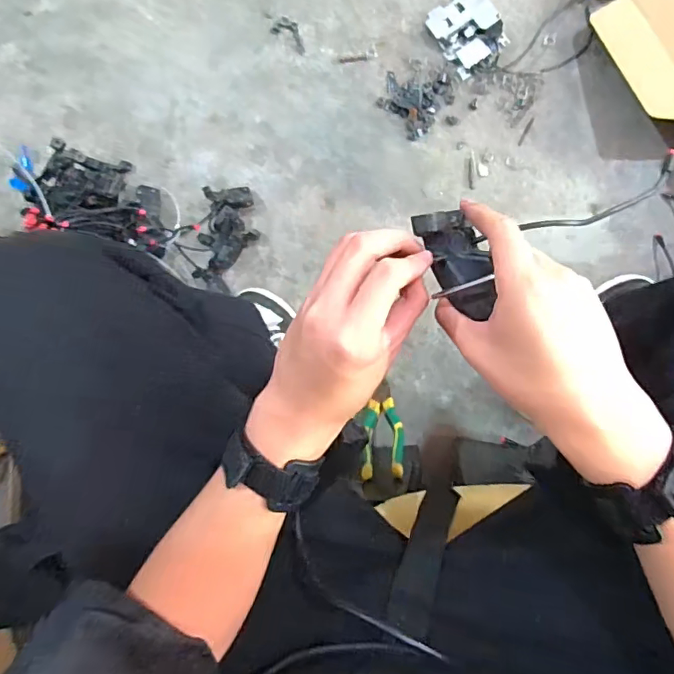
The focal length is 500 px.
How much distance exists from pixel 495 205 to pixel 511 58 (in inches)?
9.19

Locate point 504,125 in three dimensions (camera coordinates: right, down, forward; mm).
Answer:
(266, -337, 750)

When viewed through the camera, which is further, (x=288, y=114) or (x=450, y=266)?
(x=288, y=114)

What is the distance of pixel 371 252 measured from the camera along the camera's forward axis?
27.3 centimetres

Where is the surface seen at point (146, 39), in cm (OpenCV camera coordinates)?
(-33.3, -52.3, 86.6)

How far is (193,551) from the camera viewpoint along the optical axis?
13.33 inches

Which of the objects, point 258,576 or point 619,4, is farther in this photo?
point 619,4

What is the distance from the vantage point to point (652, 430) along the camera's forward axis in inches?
10.43

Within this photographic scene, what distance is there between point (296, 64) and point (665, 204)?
2.062 feet

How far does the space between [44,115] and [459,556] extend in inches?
39.22

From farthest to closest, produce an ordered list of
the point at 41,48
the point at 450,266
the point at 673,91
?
the point at 41,48 > the point at 673,91 > the point at 450,266

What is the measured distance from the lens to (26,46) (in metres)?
0.917

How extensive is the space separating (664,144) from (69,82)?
3.310 feet

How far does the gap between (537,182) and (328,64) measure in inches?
15.71

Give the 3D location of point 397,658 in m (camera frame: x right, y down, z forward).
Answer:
(0.042, 0.214, 0.355)

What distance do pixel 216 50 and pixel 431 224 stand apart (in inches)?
29.19

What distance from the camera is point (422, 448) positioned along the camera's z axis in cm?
81.1

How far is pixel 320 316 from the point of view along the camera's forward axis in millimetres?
267

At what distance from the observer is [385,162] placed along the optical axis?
0.795 meters

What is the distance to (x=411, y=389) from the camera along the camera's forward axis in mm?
805

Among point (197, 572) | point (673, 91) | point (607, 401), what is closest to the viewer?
point (607, 401)

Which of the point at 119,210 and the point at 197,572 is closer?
the point at 197,572

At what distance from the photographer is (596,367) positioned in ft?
0.869
